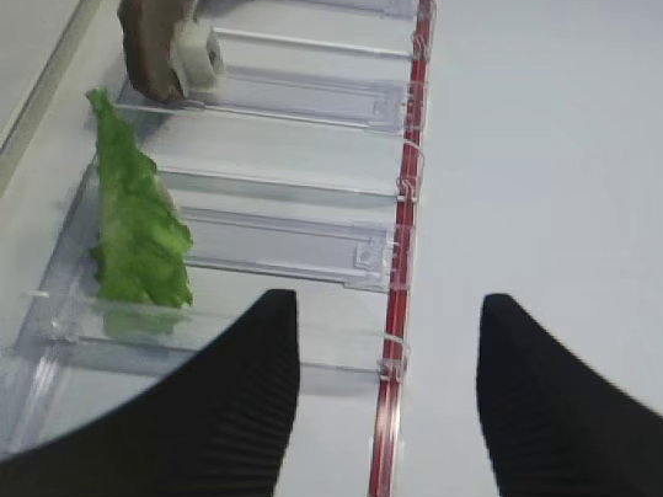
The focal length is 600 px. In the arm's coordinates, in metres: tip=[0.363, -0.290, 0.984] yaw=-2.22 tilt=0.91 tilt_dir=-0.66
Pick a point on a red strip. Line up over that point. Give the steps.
Red strip: pixel (386, 429)
Spot straight below the gripper: (385, 456)
Offset right in the picture: about 0.000 m
Offset up in the picture: about 0.011 m
Picture right, in the arm's axes = (cos(yaw), sin(yaw)) = (cos(-2.22), sin(-2.22)) = (-0.605, -0.797)
Picture up, in the arm's axes = (-sin(yaw), cos(yaw)) = (0.797, -0.605)
Move = offset right * picture right + offset up * picture up = 0.000 * (-0.605, -0.797) + 0.011 * (0.797, -0.605) = (0.009, -0.007) m
Goal = tip + move = (0.363, -0.290) + (0.009, -0.007) = (0.372, -0.297) m
Length of the move = sqrt(0.009^2 + (-0.007)^2) = 0.011 m
Lined up before the move (within 0.02 m)? 0.011 < 0.02, so yes
